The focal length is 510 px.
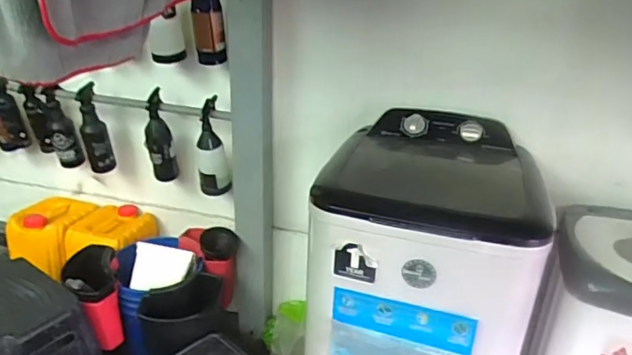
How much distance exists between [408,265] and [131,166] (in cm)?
112.0

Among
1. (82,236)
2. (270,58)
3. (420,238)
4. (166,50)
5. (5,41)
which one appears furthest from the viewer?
(82,236)

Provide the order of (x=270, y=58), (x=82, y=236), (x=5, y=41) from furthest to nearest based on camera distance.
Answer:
1. (x=82, y=236)
2. (x=270, y=58)
3. (x=5, y=41)

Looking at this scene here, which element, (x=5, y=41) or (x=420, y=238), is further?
(x=420, y=238)

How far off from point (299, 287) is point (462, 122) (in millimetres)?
808

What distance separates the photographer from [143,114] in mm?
1590

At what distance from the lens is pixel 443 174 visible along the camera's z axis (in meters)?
1.293

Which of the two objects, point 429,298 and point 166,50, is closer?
point 429,298

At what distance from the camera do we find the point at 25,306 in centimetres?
131.1

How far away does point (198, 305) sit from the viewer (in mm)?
1474

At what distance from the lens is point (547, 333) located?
112.7cm

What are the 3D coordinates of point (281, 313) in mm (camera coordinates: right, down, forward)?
(-121, 476, 1773)

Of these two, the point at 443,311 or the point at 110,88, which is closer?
the point at 443,311

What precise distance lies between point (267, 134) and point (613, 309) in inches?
37.82

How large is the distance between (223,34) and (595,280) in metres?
1.059

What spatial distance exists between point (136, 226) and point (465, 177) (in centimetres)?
110.2

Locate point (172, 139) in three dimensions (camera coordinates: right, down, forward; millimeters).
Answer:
(-439, -116, 1543)

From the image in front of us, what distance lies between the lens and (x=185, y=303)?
146.0 centimetres

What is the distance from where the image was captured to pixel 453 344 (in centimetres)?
104.0

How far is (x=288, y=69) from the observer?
1.221 m

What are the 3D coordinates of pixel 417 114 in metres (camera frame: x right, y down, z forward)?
(0.266, -0.166, 1.326)

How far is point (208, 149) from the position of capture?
1.509 metres

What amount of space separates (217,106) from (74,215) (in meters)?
0.766
